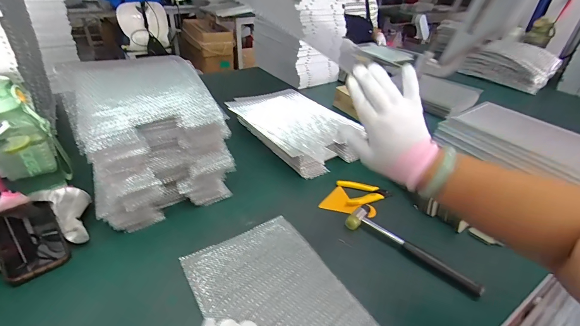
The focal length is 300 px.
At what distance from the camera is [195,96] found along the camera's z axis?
50.4cm

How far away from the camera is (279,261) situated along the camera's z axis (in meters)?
0.49

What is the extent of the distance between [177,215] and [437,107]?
89.5 centimetres

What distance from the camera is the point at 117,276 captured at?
0.51 metres

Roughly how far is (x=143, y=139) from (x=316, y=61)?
778 millimetres

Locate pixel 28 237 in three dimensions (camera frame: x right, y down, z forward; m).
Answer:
(-0.558, 0.160, 0.640)

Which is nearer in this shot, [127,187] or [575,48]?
[127,187]

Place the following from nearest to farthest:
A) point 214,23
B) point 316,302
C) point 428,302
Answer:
point 316,302, point 428,302, point 214,23

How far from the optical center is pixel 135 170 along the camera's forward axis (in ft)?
1.66

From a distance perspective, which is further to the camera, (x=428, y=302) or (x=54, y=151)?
(x=54, y=151)

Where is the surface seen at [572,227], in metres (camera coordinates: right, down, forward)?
(0.296, 0.067, 0.314)

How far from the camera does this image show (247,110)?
0.82 meters

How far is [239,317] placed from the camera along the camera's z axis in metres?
0.42

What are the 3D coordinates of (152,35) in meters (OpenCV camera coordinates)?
(-0.992, -0.919, 2.170)

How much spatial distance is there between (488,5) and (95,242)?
0.66 meters

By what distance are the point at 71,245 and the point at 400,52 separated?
1.64 meters

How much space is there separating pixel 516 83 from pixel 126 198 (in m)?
1.57

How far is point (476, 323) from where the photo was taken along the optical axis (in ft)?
1.49

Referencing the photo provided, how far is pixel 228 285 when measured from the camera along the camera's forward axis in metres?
0.45

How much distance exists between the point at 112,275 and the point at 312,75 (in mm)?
898

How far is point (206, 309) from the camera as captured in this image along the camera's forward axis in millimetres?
419

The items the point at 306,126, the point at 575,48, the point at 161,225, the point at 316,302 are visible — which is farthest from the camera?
the point at 575,48
